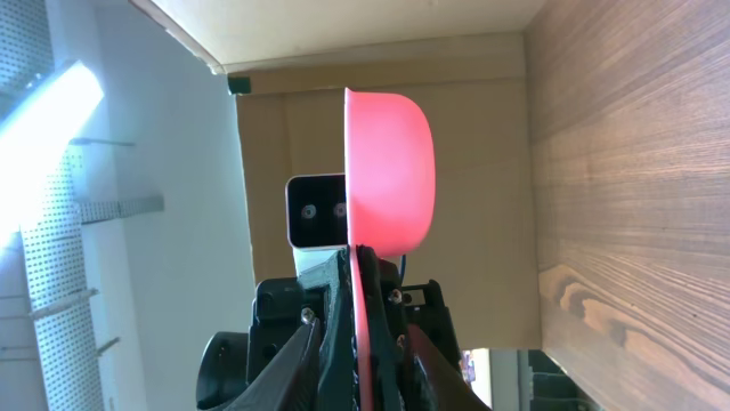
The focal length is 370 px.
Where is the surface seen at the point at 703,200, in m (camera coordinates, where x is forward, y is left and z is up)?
(0.419, -0.392, 0.005)

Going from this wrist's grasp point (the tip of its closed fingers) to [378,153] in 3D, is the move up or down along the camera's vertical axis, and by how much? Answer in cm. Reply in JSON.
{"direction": "up", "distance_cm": 5.4}

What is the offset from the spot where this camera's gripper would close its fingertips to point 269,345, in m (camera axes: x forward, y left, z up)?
(0.086, 0.045, -0.034)

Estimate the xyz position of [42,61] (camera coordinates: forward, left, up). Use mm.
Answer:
(2014, 1751, 789)

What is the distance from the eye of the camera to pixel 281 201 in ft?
3.197

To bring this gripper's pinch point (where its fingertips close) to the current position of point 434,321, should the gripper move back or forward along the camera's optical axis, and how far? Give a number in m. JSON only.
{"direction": "forward", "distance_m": 0.098}

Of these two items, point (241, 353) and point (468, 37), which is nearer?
point (241, 353)

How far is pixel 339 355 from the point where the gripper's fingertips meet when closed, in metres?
0.021

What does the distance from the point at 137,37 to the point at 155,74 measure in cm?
25.7

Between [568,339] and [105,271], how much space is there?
2473mm

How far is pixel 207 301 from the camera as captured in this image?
2424mm

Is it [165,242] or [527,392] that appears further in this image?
[165,242]

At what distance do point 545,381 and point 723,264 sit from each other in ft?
6.796

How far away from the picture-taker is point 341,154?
951mm

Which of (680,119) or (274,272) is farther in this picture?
(274,272)

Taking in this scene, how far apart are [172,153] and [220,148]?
31.7cm

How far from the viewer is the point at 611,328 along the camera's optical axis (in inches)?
24.18

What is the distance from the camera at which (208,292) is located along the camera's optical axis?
2.417 meters

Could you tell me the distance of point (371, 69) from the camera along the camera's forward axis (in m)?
0.908

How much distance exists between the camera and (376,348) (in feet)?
0.362

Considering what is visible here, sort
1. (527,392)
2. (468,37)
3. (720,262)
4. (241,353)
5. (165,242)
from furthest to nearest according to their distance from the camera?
(165,242) > (527,392) > (468,37) > (720,262) > (241,353)

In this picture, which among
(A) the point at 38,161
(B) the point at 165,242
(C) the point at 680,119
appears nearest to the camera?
(C) the point at 680,119

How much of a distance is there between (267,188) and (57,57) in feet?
6.573

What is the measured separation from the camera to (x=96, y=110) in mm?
2271

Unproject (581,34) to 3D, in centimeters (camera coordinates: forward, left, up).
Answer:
(64.1, -38.5, 29.7)

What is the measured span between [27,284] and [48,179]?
0.542m

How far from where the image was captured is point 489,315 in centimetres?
94.4
